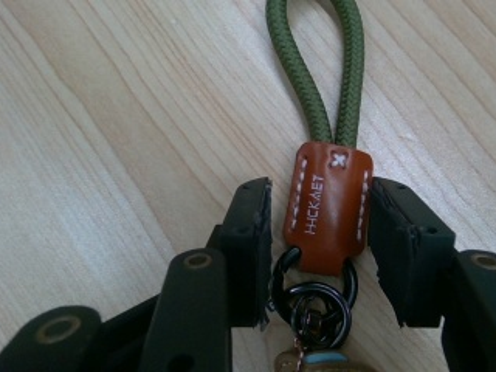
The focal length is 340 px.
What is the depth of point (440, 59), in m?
0.118
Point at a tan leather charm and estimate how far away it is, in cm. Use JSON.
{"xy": [326, 220], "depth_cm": 10.1}
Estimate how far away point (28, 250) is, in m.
0.117
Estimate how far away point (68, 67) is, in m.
0.123
